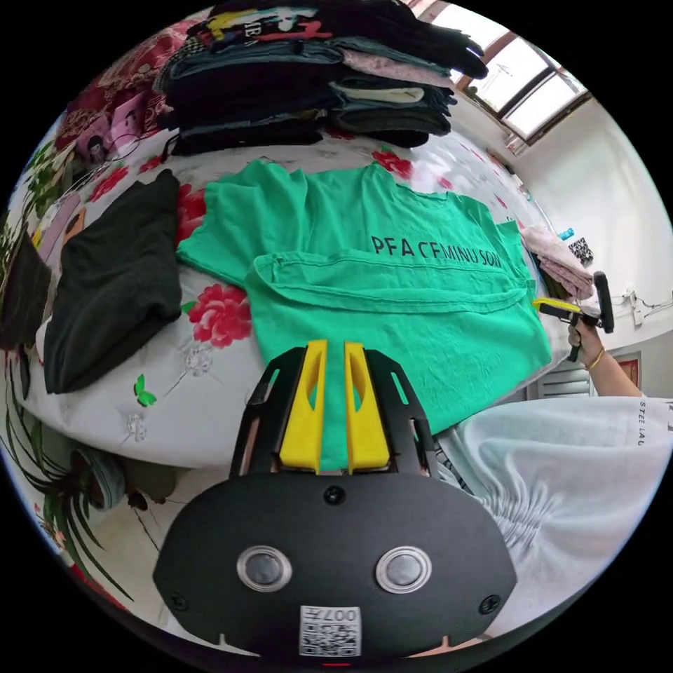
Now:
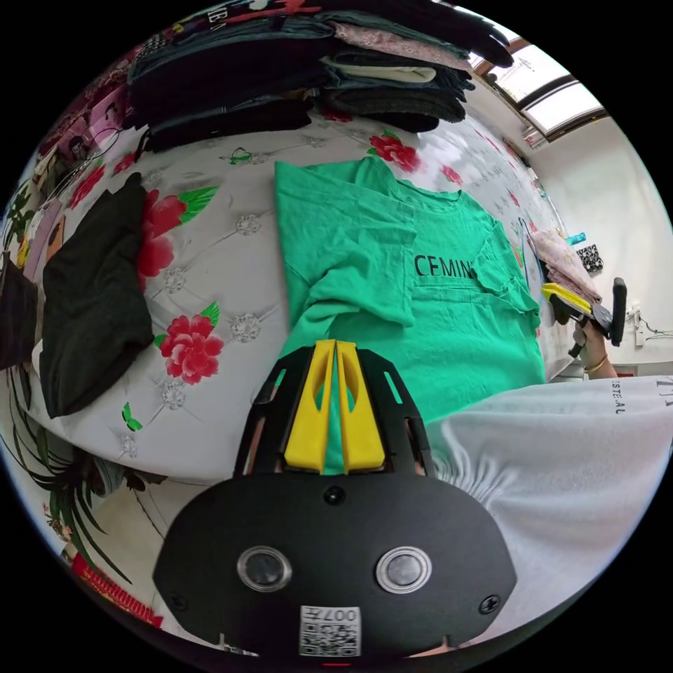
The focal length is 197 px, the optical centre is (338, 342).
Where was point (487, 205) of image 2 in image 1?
hidden
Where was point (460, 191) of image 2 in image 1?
[451, 195]
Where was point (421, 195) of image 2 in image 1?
[417, 195]
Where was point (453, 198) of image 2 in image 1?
[446, 201]
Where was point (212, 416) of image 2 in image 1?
[240, 380]
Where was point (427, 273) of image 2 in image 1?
[431, 257]
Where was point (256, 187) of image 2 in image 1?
hidden
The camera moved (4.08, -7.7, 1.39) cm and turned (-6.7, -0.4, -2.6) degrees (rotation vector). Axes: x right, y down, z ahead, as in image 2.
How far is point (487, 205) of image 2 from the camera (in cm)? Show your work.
Match in image 1: hidden, so can't triangulate
Depth ≈ 42.0 cm
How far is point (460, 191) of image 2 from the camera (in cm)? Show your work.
Match in image 1: (451, 195)
Lens distortion: too large to triangulate
Depth ≈ 36.8 cm
